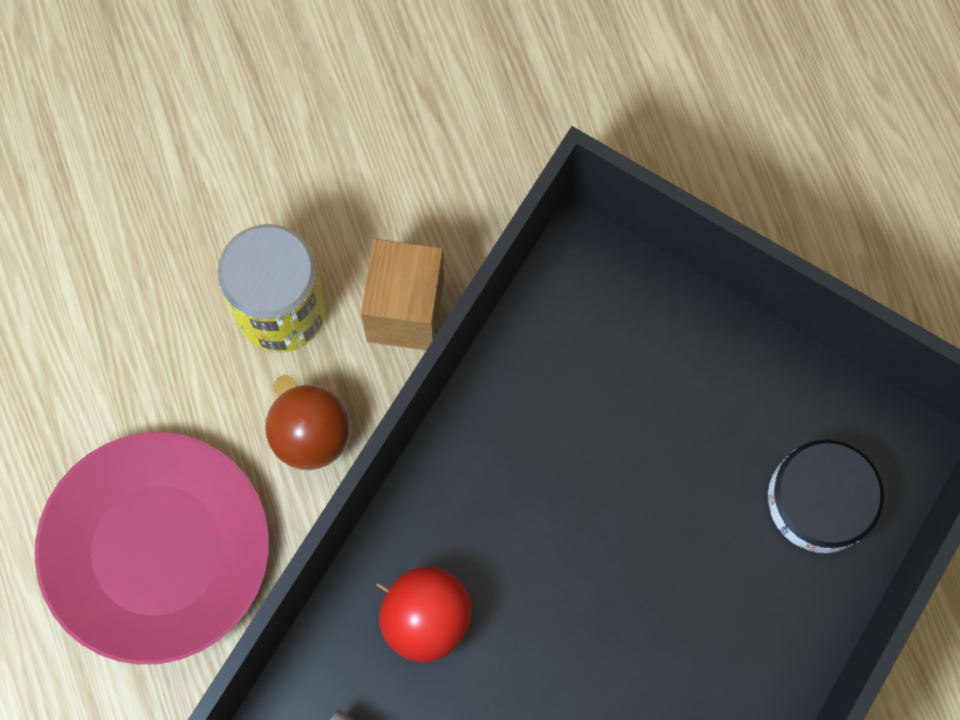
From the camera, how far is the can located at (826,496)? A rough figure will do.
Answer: 128 cm.
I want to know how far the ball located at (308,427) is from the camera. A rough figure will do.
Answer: 126 cm.
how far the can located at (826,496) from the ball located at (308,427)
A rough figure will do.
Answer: 40 cm.
